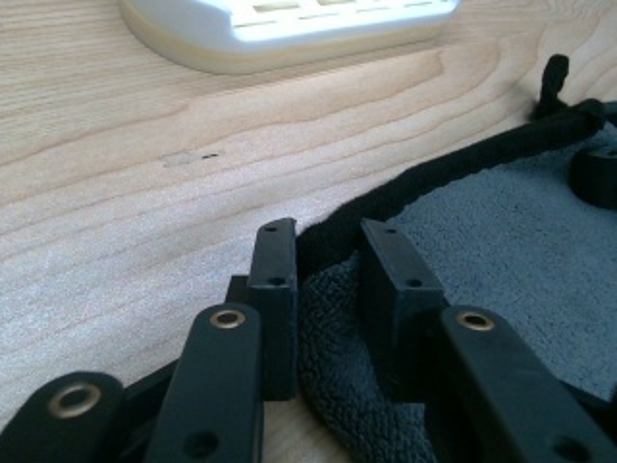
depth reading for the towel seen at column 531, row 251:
14.0 cm
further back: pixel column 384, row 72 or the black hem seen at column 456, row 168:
Pixel column 384, row 72
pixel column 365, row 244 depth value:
9.5 cm
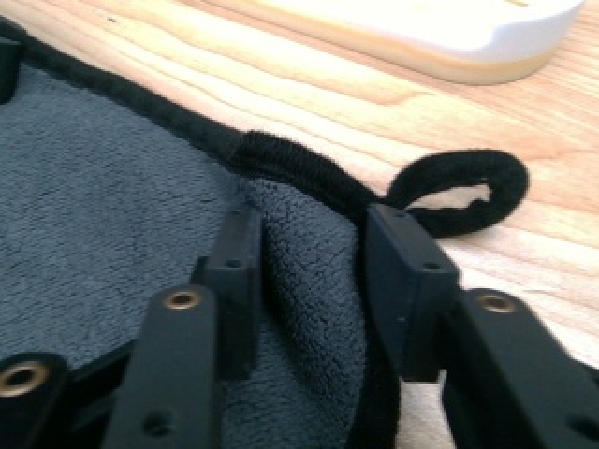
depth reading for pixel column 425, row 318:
7.2 cm
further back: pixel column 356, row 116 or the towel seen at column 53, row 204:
Pixel column 356, row 116
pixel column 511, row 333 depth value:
6.2 cm
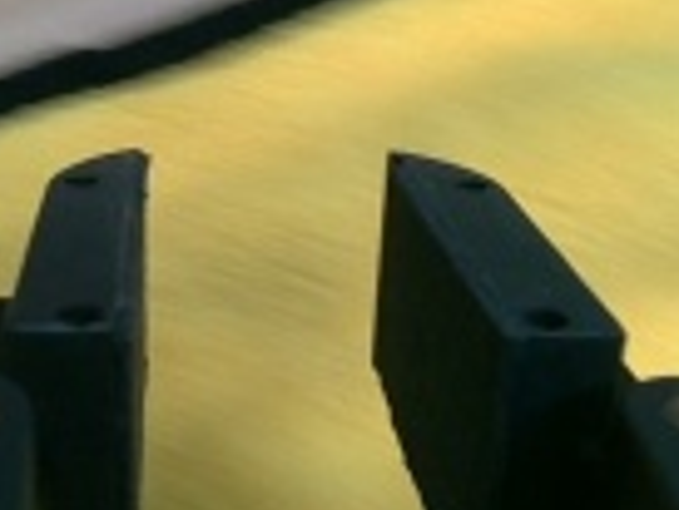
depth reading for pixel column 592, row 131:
17.0 cm
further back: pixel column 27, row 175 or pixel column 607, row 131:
Pixel column 607, row 131
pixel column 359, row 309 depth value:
14.5 cm
